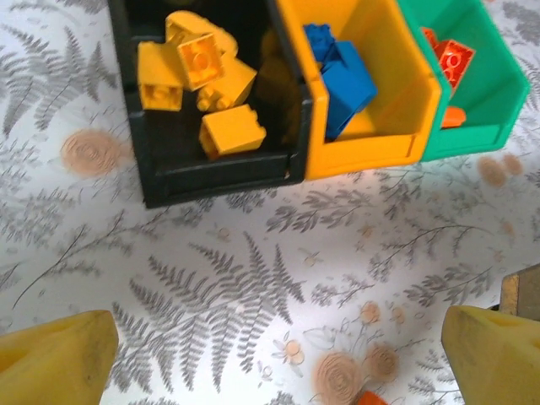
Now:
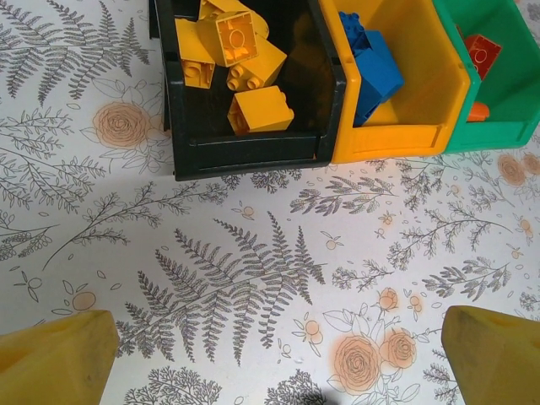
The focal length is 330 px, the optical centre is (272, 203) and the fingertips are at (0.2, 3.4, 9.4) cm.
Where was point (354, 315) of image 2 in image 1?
[336, 331]
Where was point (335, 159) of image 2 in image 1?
[308, 176]
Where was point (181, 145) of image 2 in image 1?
[148, 175]
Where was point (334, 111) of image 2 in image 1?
[303, 130]
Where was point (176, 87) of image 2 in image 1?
[136, 119]
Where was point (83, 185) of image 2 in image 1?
[52, 217]
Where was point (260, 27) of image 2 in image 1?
[228, 45]
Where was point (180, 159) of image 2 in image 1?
[148, 189]
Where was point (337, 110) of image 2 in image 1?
[305, 129]
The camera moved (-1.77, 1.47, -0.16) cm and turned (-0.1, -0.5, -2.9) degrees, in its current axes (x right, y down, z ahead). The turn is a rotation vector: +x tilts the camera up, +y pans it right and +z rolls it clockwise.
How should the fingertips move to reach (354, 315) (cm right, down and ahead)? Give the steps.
In image 1: (336, 331)
Lens distortion: small
Corrected for the turn = (336, 331) rotated by (0.1, 0.5, 2.9) degrees = (332, 334)
Disparity in x = 332 - 354 = -22 px
Pixels from centre = 332 - 272 = 60 px
Depth = (focal length * move right - pixels from centre * move ahead) / disparity = (330 * (-1.77) - 60 * (-0.16)) / (-22) = (-584.1 - (-9.6)) / (-22) = -574.5 / (-22) = 26.1 cm
Right of the camera = (x - centre x) * depth / focal length = (354 - 272) * 26.1 / 330 = 6.5 cm
Down from the camera = (y - centre y) * depth / focal length = (315 - 203) * 26.1 / 330 = 8.9 cm
Offset = (right, down, depth) - fingertips = (6.5, 8.9, 26.1) - (0.2, 3.4, 9.4) = (6.3, 5.5, 16.7) cm
Would the fingertips close on that exact spot? no
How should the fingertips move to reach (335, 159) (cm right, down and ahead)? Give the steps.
In image 1: (308, 176)
Lens distortion: small
Corrected for the turn = (308, 176) rotated by (0.1, 0.5, 2.9) degrees = (312, 177)
Disparity in x = 312 - 335 = -23 px
Pixels from centre = 312 - 272 = 40 px
Depth = (focal length * move right - pixels from centre * move ahead) / disparity = (330 * (-1.77) - 40 * (-0.16)) / (-23) = (-584.1 - (-6.4)) / (-23) = -577.7 / (-23) = 25.1 cm
Right of the camera = (x - centre x) * depth / focal length = (335 - 272) * 25.1 / 330 = 4.8 cm
Down from the camera = (y - centre y) * depth / focal length = (159 - 203) * 25.1 / 330 = -3.3 cm
Offset = (right, down, depth) - fingertips = (4.8, -3.3, 25.1) - (0.2, 3.4, 9.4) = (4.6, -6.7, 15.7) cm
Would the fingertips close on that exact spot? no
